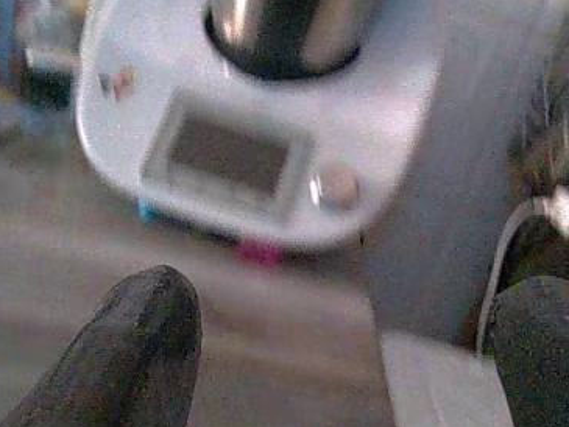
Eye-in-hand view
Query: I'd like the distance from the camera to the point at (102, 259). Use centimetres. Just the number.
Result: 42.5
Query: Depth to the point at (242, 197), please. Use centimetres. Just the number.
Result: 50.8
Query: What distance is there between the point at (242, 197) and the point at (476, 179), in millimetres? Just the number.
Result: 418
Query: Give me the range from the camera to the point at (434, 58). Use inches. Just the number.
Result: 22.7
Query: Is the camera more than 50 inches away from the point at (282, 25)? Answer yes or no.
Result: no
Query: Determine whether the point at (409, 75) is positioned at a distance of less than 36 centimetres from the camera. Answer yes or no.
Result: no
